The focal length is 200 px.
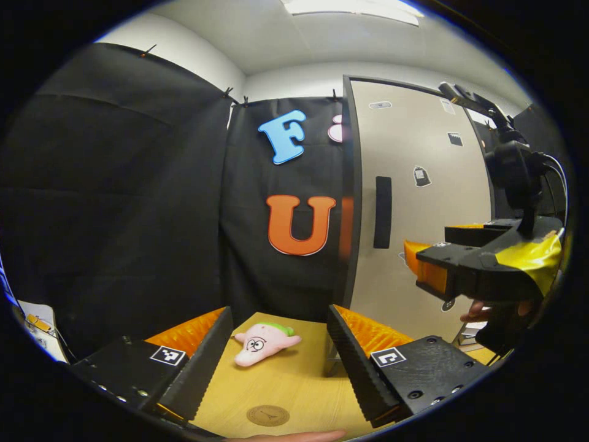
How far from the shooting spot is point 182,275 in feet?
2.198

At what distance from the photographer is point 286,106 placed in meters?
0.912

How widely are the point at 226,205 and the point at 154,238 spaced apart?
37.6 centimetres

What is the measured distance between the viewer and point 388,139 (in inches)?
13.17

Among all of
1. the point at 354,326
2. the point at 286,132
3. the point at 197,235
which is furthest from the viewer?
the point at 286,132

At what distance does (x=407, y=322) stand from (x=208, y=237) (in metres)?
0.811

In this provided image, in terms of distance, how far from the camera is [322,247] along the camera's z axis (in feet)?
2.475

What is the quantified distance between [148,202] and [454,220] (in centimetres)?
89.6

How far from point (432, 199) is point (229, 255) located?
2.689 ft

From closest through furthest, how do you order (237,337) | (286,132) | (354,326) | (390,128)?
(354,326), (390,128), (237,337), (286,132)

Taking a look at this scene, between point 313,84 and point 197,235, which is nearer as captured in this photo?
point 197,235

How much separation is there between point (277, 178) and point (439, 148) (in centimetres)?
67.8

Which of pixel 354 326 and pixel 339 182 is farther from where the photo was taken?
pixel 339 182

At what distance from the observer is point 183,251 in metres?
0.685

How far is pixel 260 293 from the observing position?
81.2cm

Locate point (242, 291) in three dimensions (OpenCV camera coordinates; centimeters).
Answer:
(-24.2, 37.9, 83.4)

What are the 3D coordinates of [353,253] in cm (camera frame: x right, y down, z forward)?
(10.6, 6.7, 33.3)

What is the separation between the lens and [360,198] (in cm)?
33.7

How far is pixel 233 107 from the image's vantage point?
37.35 inches

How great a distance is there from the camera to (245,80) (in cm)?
139.2

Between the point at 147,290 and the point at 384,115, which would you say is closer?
the point at 384,115

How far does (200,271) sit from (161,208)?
1.147 ft

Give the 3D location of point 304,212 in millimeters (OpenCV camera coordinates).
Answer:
(42, -38, 789)
